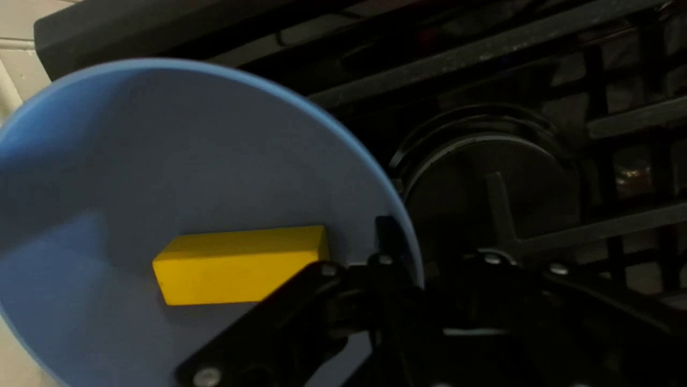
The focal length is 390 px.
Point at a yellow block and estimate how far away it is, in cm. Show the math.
Position in the image: (220, 267)
Opposite edges: (238, 232), (243, 301)
Span in the image = sqrt((243 - 238)**2 + (301 - 232)**2) = 69 px
Real span ~ 3.6 cm
Distance from the camera = focal length * real span / span in the image = 390 * 3.6 / 69 = 20.3 cm
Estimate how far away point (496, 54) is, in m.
0.17
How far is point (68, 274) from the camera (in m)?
0.18
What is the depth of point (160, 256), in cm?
19.3
